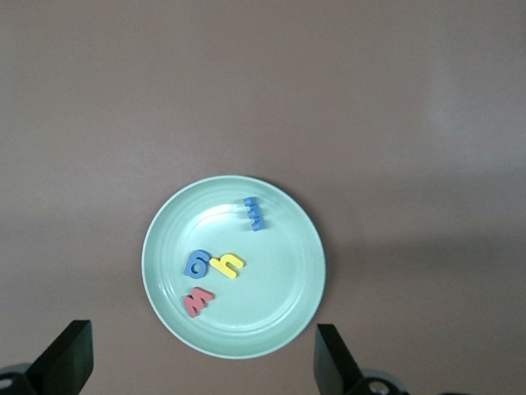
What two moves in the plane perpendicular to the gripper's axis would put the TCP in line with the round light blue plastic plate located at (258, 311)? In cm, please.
right: 4.4; down: 8.6

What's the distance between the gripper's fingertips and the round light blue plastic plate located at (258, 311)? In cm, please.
27.0

